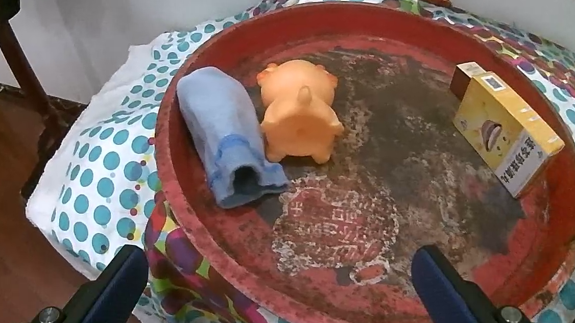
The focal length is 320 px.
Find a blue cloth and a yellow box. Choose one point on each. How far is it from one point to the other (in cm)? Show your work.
Blue cloth: at (217, 108), depth ≈ 17.8 cm
Yellow box: at (511, 139), depth ≈ 17.8 cm
Gap in the image plane ≈ 20.1 cm
Depth gap = 17.8 − 17.8 = 0.0 cm
Straight-line distance = √(gap in the image plane² + depth gap²) = √(20.1² + 0.0²) = 20.1 cm
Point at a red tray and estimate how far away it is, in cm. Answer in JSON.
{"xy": [321, 253], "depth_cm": 17.1}
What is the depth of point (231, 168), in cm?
15.6
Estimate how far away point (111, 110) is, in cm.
48.5
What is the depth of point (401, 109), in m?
0.25
